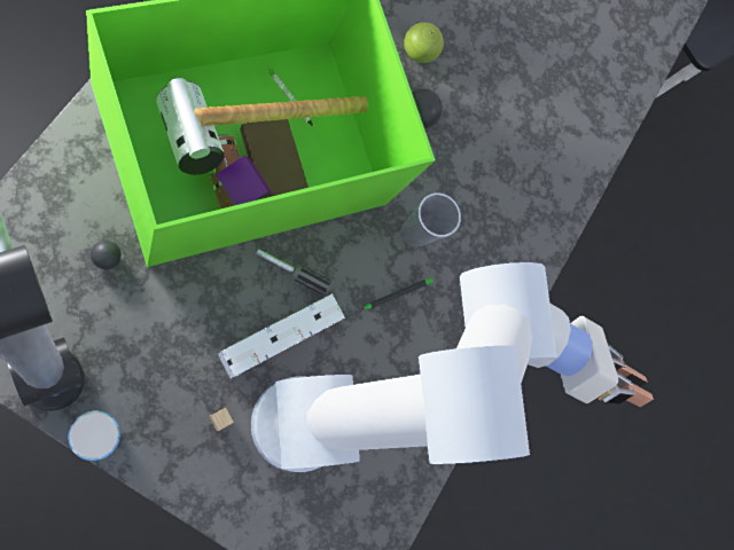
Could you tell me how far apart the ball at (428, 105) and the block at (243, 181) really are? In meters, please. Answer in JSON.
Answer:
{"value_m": 0.35}
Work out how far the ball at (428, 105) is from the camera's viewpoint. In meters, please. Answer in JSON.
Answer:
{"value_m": 1.33}
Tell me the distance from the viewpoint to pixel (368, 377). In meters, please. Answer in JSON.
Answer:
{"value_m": 1.27}
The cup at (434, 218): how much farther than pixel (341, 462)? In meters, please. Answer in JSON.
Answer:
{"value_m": 0.27}
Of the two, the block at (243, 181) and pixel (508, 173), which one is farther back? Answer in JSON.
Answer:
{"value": "pixel (508, 173)"}
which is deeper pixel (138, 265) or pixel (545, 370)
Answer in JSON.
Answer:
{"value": "pixel (545, 370)"}
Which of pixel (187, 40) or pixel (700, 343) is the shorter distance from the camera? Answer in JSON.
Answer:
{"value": "pixel (187, 40)"}
